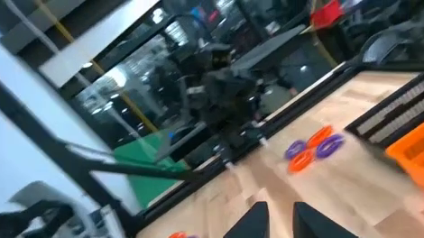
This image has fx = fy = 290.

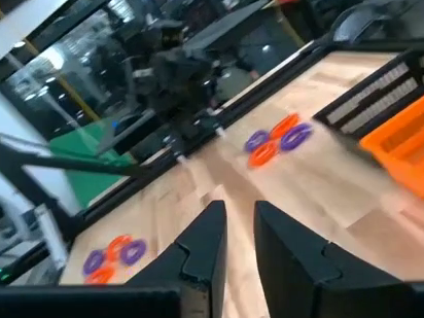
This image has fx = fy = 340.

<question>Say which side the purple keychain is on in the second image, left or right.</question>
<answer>right</answer>
